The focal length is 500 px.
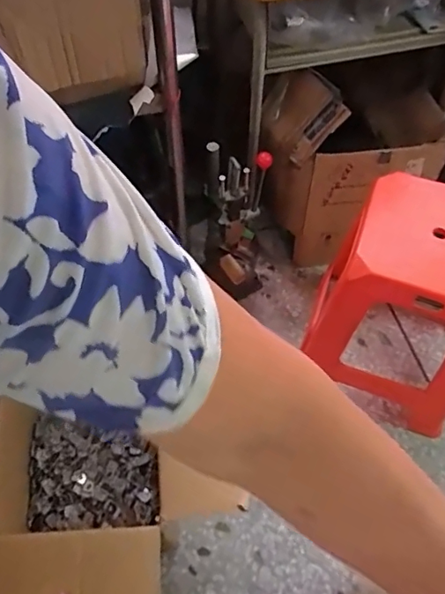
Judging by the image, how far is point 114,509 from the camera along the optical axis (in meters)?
0.897

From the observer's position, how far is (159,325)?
20.2 cm

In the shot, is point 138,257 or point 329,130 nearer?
point 138,257

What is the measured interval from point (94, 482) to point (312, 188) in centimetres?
80.0

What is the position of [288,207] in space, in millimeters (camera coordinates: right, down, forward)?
(172, -237, 1294)

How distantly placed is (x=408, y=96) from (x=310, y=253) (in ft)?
1.550

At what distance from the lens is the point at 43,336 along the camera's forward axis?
180mm

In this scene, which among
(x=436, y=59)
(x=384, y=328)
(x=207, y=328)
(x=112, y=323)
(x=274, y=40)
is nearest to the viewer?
(x=112, y=323)

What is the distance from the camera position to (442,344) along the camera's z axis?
1.365m

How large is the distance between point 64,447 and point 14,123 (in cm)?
87.1

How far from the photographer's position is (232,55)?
1.198 meters

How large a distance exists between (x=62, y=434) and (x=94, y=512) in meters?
0.147

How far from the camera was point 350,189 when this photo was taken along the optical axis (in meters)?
1.216

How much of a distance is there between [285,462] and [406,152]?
1.058 metres

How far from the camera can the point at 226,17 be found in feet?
3.779

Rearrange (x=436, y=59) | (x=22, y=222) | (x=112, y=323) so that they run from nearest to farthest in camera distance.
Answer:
(x=22, y=222) → (x=112, y=323) → (x=436, y=59)

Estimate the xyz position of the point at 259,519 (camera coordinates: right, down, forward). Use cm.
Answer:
(7.8, 47.4, 112.0)

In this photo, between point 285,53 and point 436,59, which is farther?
point 436,59

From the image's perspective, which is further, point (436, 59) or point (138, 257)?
point (436, 59)

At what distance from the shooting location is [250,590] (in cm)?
106.2

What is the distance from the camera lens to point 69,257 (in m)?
0.172

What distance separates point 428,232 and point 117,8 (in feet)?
2.238

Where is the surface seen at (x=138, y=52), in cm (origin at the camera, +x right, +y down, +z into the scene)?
(-14.0, -40.8, 79.3)
